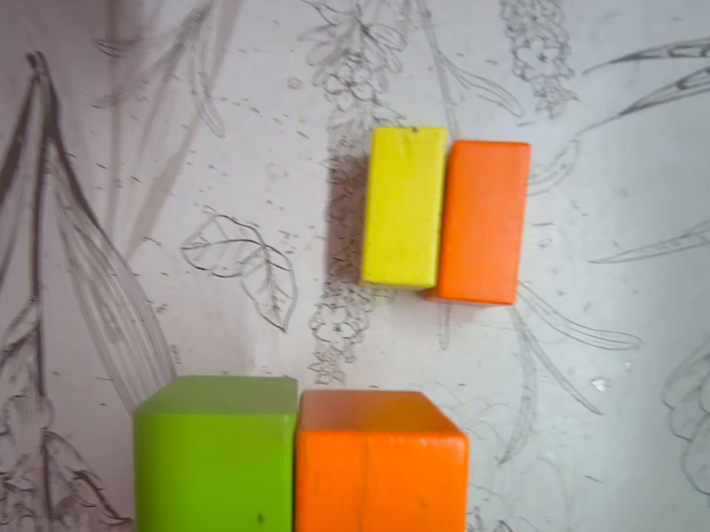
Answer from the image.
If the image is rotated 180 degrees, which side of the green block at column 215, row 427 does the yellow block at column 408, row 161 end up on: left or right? left
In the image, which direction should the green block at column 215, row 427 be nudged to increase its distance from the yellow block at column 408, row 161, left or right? left
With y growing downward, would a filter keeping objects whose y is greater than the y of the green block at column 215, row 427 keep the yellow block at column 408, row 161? no
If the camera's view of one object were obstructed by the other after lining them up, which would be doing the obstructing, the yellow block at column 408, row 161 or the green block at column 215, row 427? the green block
